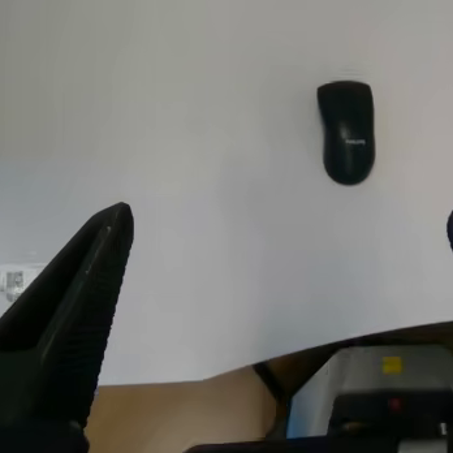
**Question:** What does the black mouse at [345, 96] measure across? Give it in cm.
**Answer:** about 4.9 cm

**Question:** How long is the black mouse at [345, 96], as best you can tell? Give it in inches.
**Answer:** about 4.3 in

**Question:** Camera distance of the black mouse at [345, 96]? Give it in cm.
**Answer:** about 43.7 cm

